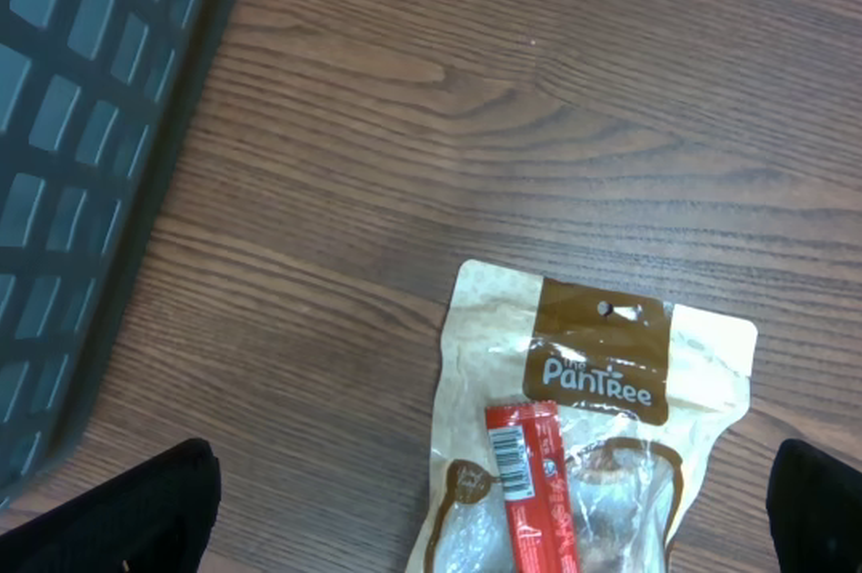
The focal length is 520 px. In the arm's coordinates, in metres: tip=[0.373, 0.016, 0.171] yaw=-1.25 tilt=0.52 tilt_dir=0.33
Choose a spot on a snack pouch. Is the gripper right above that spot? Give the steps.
Snack pouch: at (638, 359)
Where the gripper would land: (485, 377)
Error right in the image ≈ 0.075 m
Error up in the image ≈ 0.008 m
Image right, in the arm's axes = (cos(yaw), sin(yaw)) = (cos(-1.25), sin(-1.25)) = (0.315, -0.949)
Image up, in the arm's axes = (-sin(yaw), cos(yaw)) = (0.949, 0.315)
Move = error right × image right + error up × image up = 0.075 × (0.315, -0.949) + 0.008 × (0.949, 0.315) = (0.031, -0.069) m
New position = tip + move = (0.373, 0.016) + (0.031, -0.069) = (0.404, -0.053) m
Distance to move = √(0.031² + (-0.069)²) = 0.076 m
Lined up (within 0.02 m)? 0.076 ≥ 0.02, so no
